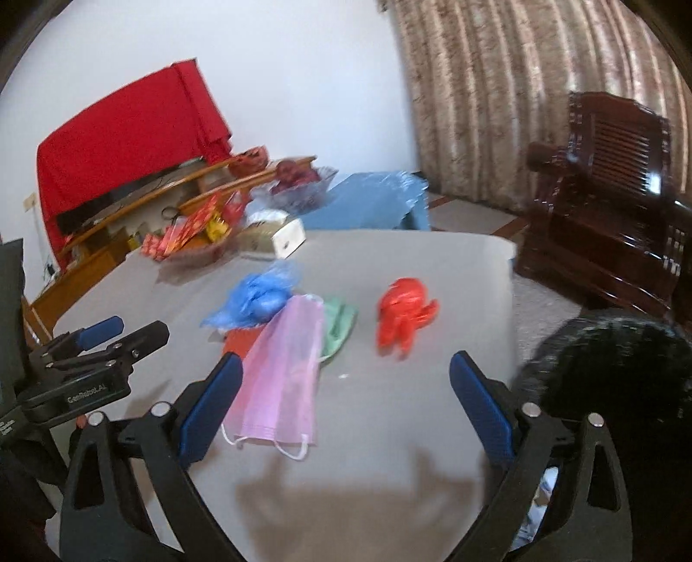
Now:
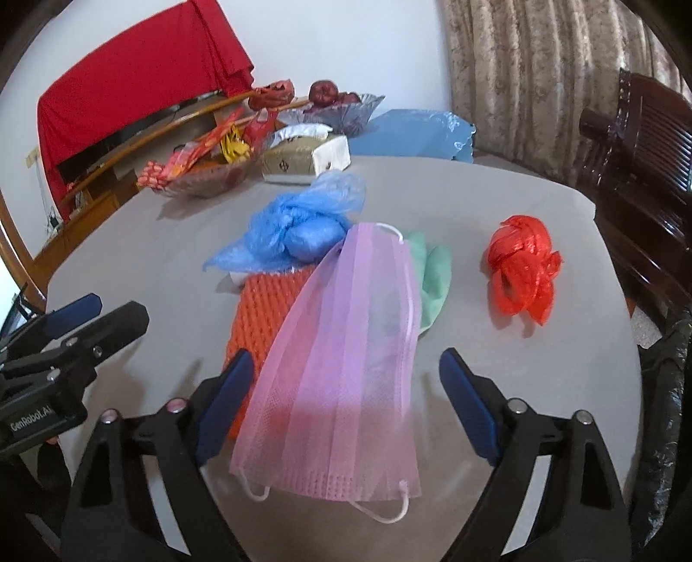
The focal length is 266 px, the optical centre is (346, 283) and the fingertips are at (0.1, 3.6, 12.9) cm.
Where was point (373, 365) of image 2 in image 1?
[290, 377]
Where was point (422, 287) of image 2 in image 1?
[330, 332]
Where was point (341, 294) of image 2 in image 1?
[278, 339]
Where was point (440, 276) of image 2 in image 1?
[341, 326]
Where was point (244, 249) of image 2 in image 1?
[226, 313]
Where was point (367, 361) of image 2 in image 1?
[287, 374]
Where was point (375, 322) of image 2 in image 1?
[294, 354]
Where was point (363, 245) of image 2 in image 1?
[293, 311]
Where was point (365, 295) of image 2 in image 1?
[289, 340]
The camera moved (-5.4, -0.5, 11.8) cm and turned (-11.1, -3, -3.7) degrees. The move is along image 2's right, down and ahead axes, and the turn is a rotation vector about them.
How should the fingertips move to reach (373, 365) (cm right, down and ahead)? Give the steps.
Same point in image 1: (290, 377)
Lens distortion: too large to triangulate
Estimated depth ≈ 11.9 cm
Right of the camera = (x − centre x) × depth ÷ focal length = (373 − 346) × 11.9 ÷ 266 = 1.2 cm
Down from the camera = (y − centre y) × depth ÷ focal length = (365 − 283) × 11.9 ÷ 266 = 3.7 cm
Offset = (right, down, depth) − fingertips = (1.2, 3.7, 11.9) − (0.1, 3.6, 12.9) = (1.1, 0.1, -1.0) cm
Between the fingers? yes
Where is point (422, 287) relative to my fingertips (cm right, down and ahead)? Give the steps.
Same point in image 1: (330, 332)
Lens distortion: small
Without the rotation = (330, 332) rotated by (11.1, 3, 3.7) degrees = (343, 279)
Parallax in x = 343 − 422 = -79 px
Pixels from centre = 343 − 346 = -3 px
Depth = (focal length × move right − pixels from centre × move ahead) ÷ parallax = (266 × (-5.4) − (-3) × 11.8) ÷ (-79) = (-1436.4 − (-35.4)) ÷ (-79) = -1401 ÷ (-79) = 17.7 cm
Right of the camera = (x − centre x) × depth ÷ focal length = (422 − 346) × 17.7 ÷ 266 = 5.1 cm
Down from the camera = (y − centre y) × depth ÷ focal length = (287 − 283) × 17.7 ÷ 266 = 0.3 cm
Offset = (right, down, depth) − fingertips = (5.1, 0.3, 17.7) − (0.1, 3.6, 12.9) = (5.0, -3.3, 4.8) cm
Between the fingers? no
